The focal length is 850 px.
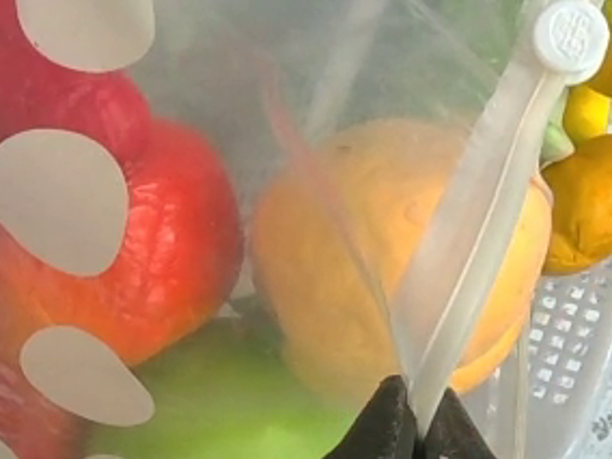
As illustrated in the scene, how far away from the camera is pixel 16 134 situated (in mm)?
208

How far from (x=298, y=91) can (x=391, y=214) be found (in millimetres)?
43

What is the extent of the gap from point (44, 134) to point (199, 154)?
0.04m

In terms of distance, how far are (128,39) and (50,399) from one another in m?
0.09

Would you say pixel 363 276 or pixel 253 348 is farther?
pixel 253 348

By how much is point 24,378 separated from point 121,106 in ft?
0.24

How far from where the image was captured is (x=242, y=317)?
214mm

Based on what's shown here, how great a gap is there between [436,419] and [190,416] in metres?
0.11

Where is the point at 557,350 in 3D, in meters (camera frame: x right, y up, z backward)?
(0.147, -0.070, -0.478)

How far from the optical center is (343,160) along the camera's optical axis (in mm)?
198

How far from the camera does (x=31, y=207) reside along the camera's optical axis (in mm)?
209

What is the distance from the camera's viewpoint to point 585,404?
0.46 m

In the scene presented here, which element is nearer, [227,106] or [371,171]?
[371,171]

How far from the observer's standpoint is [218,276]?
0.699ft

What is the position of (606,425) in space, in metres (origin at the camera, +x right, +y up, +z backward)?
(0.258, -0.168, -0.690)

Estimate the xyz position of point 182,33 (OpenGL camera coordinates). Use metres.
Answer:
(-0.029, 0.047, -0.217)

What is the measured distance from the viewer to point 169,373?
0.695ft

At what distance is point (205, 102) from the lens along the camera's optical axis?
0.703 feet

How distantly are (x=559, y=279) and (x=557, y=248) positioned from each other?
0.191ft

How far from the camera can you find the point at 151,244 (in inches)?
8.20

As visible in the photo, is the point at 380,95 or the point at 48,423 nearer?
the point at 380,95
